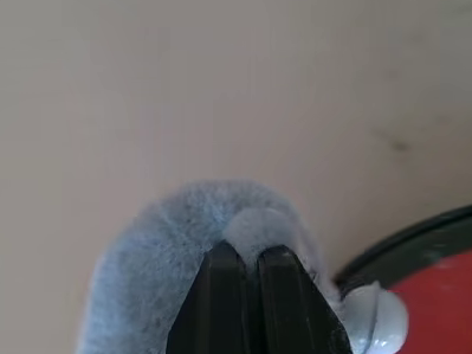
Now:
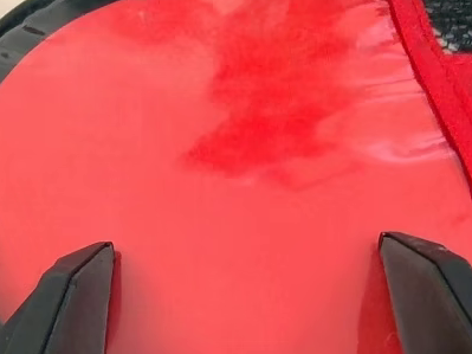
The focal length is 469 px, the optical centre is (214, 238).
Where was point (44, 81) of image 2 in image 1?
out of view
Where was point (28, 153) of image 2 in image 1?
out of view
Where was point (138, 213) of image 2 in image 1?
out of view
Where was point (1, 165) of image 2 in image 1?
out of view
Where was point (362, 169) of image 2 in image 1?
out of view
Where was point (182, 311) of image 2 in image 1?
out of view
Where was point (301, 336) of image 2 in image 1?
out of view
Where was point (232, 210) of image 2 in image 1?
out of view
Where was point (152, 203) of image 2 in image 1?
out of view
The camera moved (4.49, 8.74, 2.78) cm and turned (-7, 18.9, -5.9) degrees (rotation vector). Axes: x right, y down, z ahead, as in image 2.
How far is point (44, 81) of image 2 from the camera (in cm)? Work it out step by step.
In image 1: out of view, so can't triangulate
Depth by eye ~ 15.7 cm
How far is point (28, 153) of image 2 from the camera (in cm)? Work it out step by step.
In image 1: out of view, so can't triangulate
Depth by eye ~ 14.4 cm
